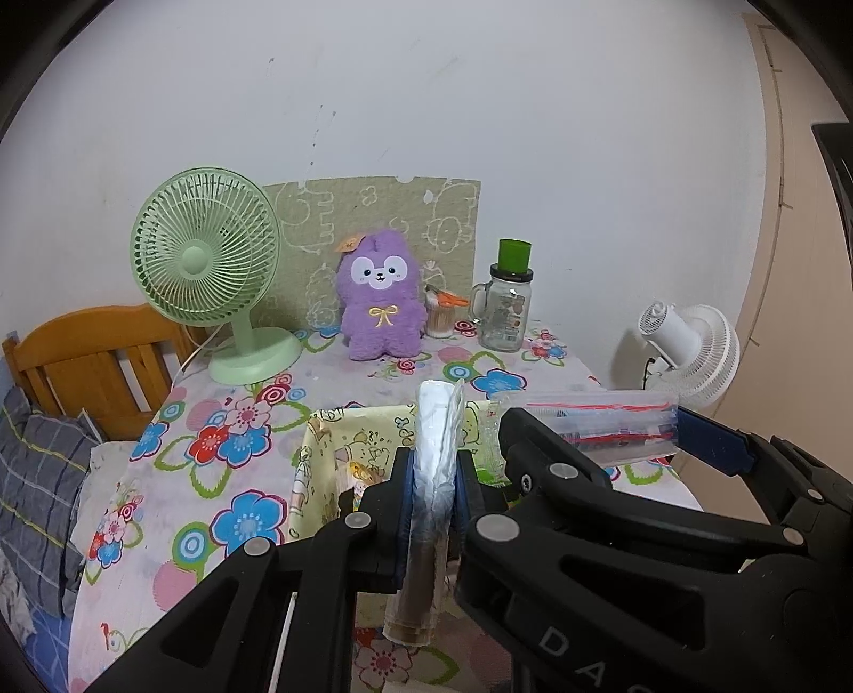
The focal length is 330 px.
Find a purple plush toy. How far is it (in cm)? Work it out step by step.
Position in the image: (377, 277)
Edges: (341, 299), (418, 291)
Size in the image = √((418 - 341)² + (299 - 291)²) = 77 px
True size ≈ 12.4 cm
Depth = focal length · true size / size in the image = 330 · 12.4 / 77 = 53.1 cm
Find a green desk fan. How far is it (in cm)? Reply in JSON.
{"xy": [206, 244], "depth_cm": 29.2}
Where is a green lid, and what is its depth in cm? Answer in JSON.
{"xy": [513, 254], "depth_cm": 46.9}
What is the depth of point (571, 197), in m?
0.555
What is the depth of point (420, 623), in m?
0.083
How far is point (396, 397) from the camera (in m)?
0.437
